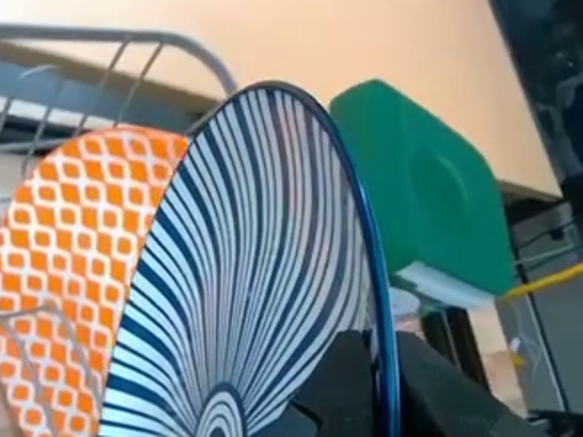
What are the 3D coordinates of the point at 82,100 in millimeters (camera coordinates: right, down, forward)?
(-165, -92, 469)

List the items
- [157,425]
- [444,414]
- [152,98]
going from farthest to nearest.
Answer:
[152,98], [157,425], [444,414]

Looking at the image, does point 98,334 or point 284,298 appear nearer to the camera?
point 284,298

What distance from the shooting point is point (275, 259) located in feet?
0.46

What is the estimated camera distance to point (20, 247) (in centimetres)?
35.4

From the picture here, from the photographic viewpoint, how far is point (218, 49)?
61.1 centimetres

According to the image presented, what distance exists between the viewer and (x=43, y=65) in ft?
1.50

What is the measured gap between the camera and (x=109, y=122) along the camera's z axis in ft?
1.54

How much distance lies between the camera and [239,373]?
148 millimetres

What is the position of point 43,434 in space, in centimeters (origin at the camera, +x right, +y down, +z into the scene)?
(-14.9, 13.0, 34.1)

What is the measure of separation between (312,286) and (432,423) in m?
0.06

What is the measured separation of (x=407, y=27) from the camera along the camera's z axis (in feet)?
3.14

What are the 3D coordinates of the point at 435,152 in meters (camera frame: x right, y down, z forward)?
(0.105, -0.047, 0.421)

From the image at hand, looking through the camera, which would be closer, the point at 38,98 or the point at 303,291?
the point at 303,291

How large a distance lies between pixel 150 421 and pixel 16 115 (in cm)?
32.4

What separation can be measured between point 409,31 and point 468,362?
1.822 ft

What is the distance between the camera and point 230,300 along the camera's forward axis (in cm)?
15.4

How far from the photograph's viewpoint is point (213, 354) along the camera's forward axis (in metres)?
0.16

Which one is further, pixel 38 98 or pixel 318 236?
pixel 38 98

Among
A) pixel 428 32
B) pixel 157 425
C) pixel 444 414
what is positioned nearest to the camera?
pixel 444 414

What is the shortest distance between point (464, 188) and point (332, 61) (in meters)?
0.38

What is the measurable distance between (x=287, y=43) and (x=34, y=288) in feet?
1.48

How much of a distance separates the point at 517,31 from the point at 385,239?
2670mm
